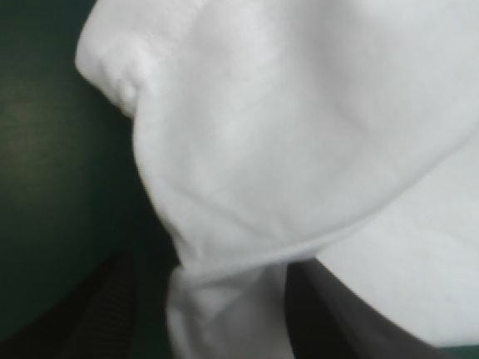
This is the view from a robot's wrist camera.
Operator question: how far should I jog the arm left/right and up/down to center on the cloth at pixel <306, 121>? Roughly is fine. Go 2cm right and 5cm up.
